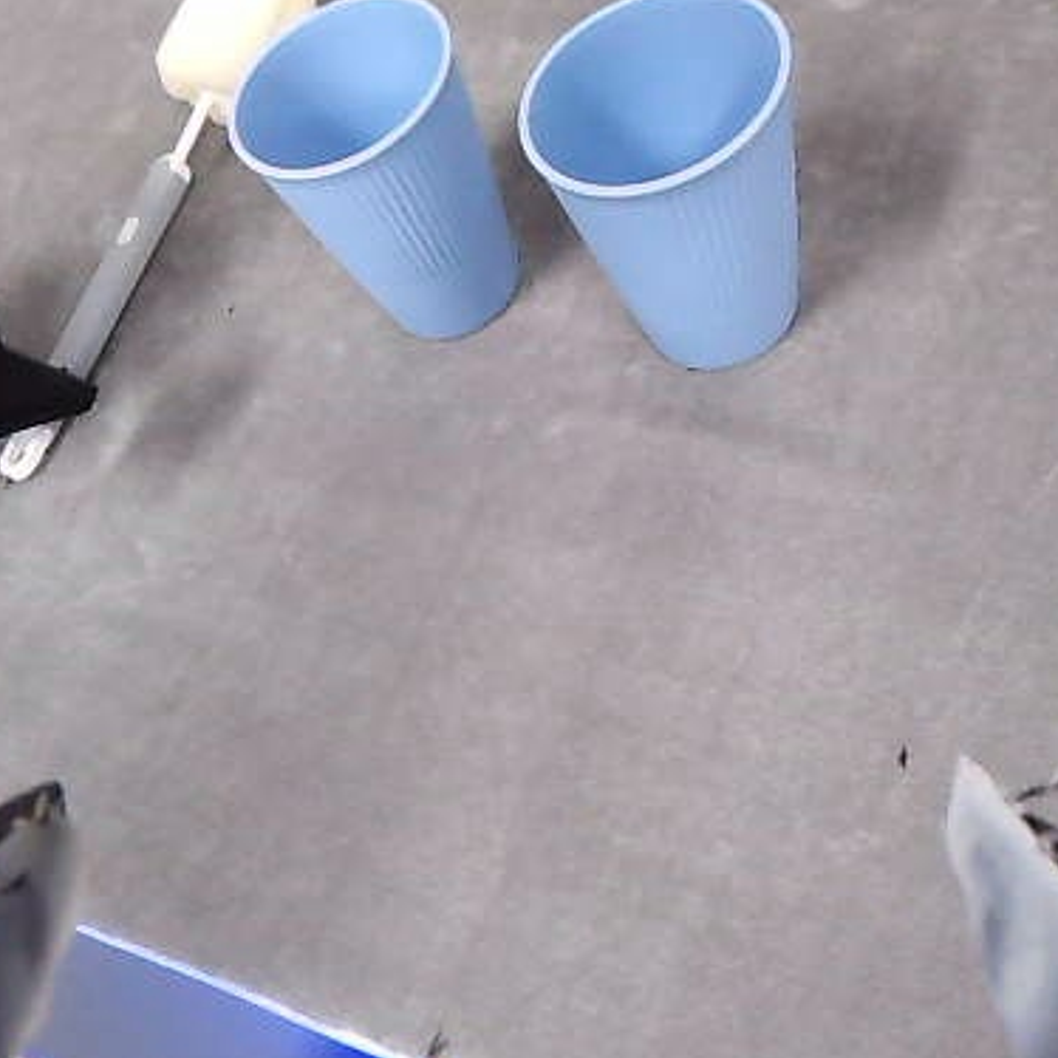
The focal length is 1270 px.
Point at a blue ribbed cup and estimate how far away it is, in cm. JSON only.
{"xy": [654, 111], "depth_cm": 42.7}
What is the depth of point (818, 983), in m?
0.352
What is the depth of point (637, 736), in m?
0.403
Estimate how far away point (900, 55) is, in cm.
49.1
